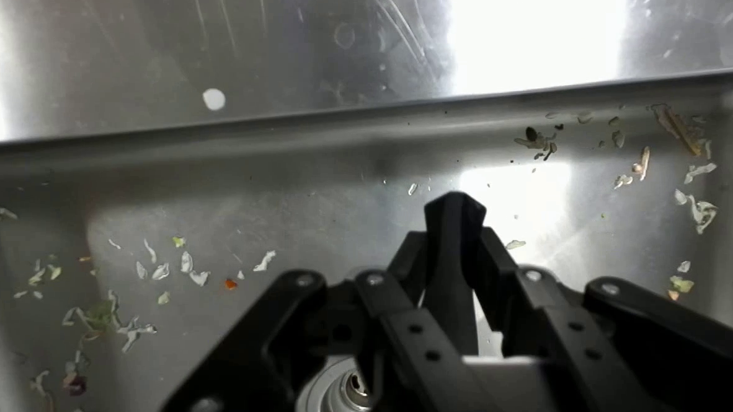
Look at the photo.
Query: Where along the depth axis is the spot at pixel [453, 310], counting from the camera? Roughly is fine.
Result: about 0.15 m
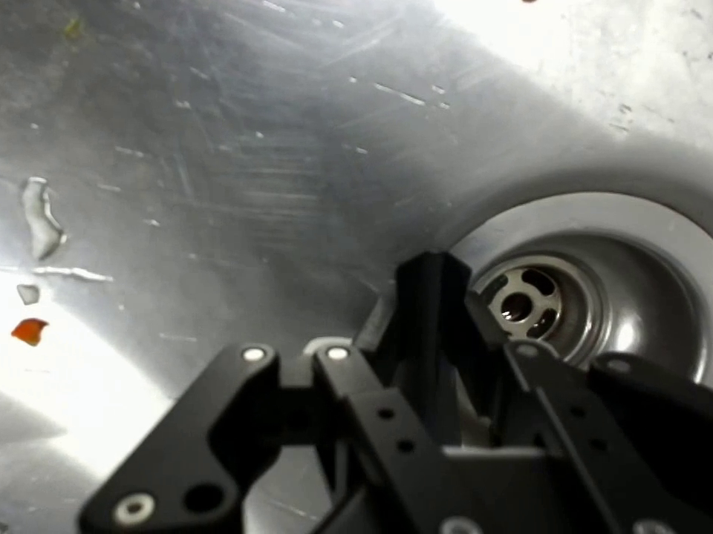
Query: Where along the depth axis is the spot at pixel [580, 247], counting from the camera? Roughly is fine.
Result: about 0.18 m
